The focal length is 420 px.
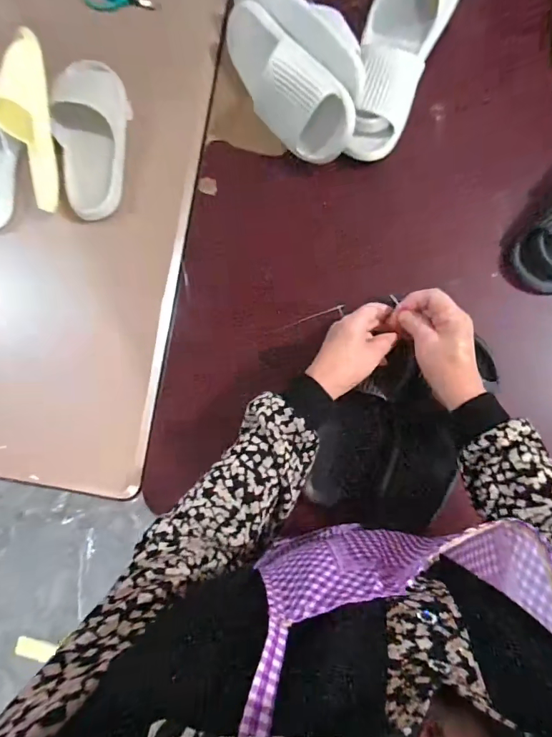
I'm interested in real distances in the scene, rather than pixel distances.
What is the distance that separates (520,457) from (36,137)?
741 mm

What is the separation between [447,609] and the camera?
10.33 inches

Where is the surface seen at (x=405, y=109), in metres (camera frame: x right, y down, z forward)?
(0.187, -0.376, 0.610)

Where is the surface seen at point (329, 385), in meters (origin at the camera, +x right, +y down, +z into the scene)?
(0.055, 0.017, 0.427)

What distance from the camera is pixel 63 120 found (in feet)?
2.124

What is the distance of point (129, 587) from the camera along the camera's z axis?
0.948ft

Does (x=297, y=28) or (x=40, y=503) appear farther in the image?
(x=40, y=503)

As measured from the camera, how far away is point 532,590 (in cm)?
26.2

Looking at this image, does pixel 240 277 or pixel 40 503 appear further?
pixel 40 503

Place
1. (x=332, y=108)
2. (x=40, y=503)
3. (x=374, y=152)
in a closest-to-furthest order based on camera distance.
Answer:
(x=332, y=108)
(x=374, y=152)
(x=40, y=503)

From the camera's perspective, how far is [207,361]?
0.661 m

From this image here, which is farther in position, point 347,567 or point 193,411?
point 193,411

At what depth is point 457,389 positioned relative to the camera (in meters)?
0.423

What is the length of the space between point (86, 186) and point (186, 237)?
17.0cm

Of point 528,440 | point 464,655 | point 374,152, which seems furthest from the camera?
point 374,152

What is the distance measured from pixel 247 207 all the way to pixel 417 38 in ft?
1.059

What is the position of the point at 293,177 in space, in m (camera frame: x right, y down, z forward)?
(0.027, -0.296, 0.652)

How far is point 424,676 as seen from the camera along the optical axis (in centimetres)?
21.1

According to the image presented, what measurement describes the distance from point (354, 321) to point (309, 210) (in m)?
0.303

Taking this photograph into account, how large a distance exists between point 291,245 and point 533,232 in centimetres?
34.2

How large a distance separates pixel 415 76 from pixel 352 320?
1.337 feet

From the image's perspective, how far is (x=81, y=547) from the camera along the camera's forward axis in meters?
1.363

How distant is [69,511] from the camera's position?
1376mm
